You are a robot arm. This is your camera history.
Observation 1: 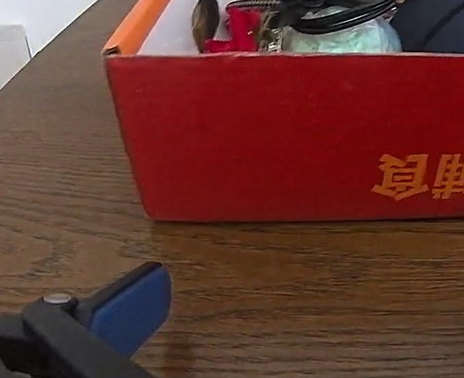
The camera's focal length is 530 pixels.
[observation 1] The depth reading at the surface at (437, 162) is 6.5 inches.
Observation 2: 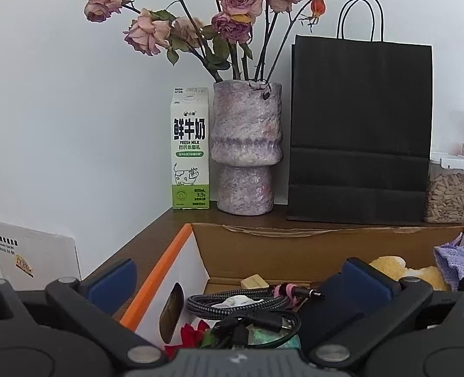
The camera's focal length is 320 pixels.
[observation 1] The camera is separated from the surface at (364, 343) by 6.1 inches.
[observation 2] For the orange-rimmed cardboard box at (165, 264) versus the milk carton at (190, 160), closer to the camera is the orange-rimmed cardboard box.
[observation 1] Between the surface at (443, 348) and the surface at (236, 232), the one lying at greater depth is the surface at (236, 232).
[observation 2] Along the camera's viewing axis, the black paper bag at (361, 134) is 20.2 inches out.
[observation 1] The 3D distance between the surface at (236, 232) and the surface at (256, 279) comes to 1.0 inches.
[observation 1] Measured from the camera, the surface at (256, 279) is 7.1 inches away.
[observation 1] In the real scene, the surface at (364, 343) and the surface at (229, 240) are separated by 2.6 inches, point to point.
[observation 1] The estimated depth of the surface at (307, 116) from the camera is 6.3 inches.
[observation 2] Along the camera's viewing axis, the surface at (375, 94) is 19.6 inches out.
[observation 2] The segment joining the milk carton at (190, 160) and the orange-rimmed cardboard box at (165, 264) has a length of 14.6 inches.
